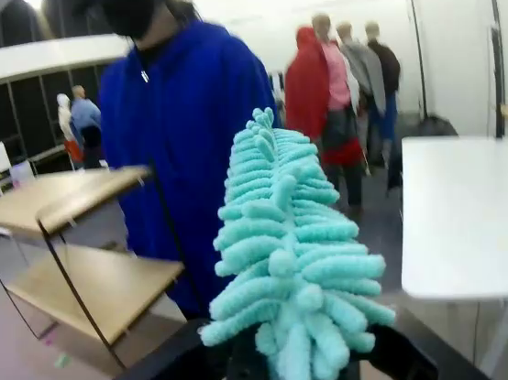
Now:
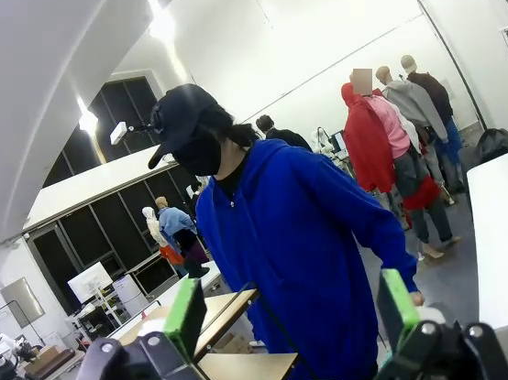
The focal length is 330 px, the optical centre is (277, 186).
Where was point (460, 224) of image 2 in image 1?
[371, 195]
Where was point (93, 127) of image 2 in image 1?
[37, 4]
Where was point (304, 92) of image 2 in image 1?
[257, 24]
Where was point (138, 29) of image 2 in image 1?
out of view
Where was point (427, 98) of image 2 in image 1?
[379, 67]
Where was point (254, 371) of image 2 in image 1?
[127, 277]
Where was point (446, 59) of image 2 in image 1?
[409, 41]
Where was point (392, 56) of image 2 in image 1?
[359, 20]
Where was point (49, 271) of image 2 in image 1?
out of view
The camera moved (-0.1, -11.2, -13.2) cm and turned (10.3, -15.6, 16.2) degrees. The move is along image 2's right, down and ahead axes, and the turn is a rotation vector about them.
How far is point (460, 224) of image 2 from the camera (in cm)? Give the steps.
In image 1: (371, 195)
Lens distortion: too large to triangulate
Depth by eye ≈ 269.6 cm
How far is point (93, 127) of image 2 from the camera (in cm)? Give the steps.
In image 1: (37, 4)
Lens distortion: too large to triangulate
Depth by eye ≈ 557.6 cm
